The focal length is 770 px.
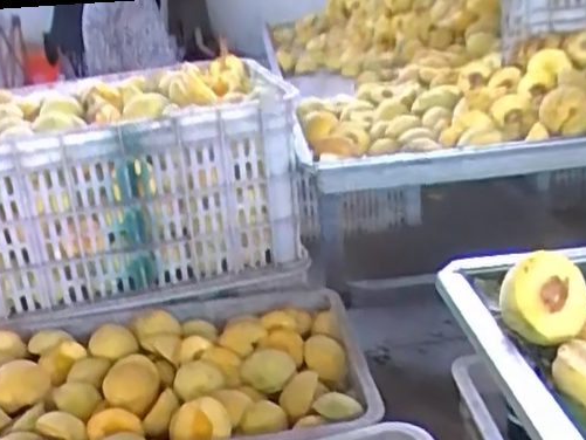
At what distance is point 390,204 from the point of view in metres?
1.936

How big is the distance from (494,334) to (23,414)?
1.866 feet

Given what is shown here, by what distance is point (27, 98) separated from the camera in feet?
4.334

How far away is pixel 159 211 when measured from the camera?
112.1 cm

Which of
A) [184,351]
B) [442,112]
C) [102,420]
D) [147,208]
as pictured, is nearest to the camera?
[102,420]

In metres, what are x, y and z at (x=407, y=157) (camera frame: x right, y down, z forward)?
(0.167, -0.091, 1.127)

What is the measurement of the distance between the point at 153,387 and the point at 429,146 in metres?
0.528

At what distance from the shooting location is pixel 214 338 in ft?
3.358

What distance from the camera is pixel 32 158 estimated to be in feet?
3.451

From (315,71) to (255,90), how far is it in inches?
46.81

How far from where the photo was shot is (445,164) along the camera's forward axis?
42.88 inches

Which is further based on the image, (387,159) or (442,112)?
(442,112)

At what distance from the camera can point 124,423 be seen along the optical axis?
859 mm

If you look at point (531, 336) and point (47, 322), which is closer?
point (531, 336)

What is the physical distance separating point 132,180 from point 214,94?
0.206 meters

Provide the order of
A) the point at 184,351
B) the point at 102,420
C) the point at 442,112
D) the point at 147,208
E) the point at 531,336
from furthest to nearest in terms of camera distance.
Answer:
the point at 442,112, the point at 147,208, the point at 184,351, the point at 102,420, the point at 531,336

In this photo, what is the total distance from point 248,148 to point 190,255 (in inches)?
7.47

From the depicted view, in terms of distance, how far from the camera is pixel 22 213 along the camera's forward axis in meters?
1.067

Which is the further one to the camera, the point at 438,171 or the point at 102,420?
the point at 438,171

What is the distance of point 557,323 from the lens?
24.43 inches

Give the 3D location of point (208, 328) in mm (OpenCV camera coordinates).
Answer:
(-118, 151, 1066)

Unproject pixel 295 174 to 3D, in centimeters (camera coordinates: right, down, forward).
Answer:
(0.3, -6.9, 117.5)

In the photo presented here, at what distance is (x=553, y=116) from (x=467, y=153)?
20.4 centimetres
